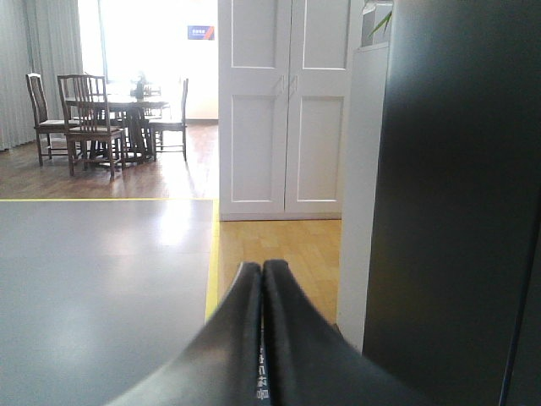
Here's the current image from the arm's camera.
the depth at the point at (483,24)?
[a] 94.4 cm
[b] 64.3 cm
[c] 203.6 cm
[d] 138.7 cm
b

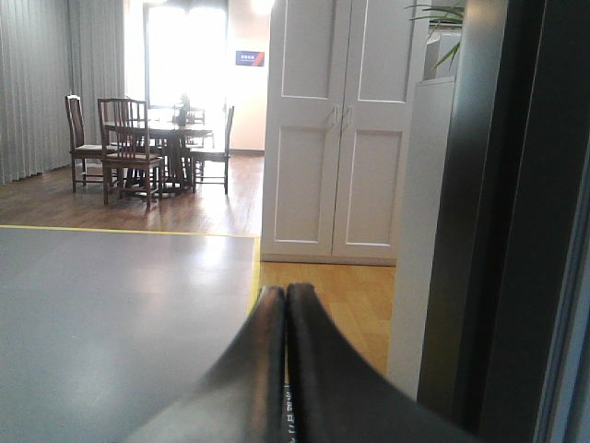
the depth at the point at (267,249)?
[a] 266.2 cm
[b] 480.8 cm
a

